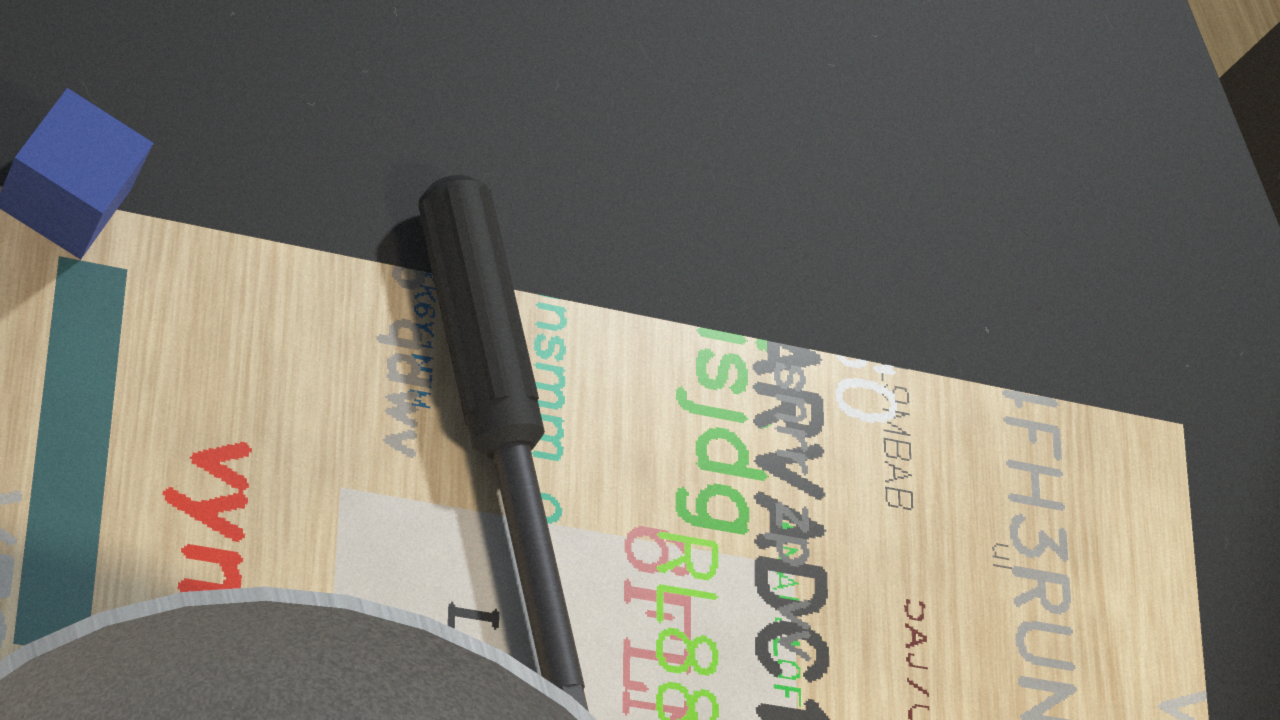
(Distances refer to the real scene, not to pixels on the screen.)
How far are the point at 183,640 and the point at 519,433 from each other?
125 millimetres

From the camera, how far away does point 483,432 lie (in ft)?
2.21

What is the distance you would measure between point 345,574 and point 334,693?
67 millimetres

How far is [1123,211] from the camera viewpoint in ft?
2.63

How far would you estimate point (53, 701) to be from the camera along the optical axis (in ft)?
1.86

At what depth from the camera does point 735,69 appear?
769 mm

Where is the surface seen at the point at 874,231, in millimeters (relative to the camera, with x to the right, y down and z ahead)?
(62, -34, 764)

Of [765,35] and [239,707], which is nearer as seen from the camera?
[239,707]

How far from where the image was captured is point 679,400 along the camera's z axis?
0.72m

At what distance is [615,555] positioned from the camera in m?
0.69

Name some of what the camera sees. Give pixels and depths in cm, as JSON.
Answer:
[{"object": "cube", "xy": [73, 173], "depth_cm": 65.2}]

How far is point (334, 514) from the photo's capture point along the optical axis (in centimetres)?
66.6

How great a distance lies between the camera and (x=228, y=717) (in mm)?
596

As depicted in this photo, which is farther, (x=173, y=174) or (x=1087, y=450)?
(x=1087, y=450)

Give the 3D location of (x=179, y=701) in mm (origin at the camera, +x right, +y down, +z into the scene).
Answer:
(-94, 70, 588)

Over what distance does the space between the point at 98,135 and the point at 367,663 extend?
0.15 metres

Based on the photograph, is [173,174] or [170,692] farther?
[173,174]

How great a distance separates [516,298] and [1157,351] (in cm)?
18.7
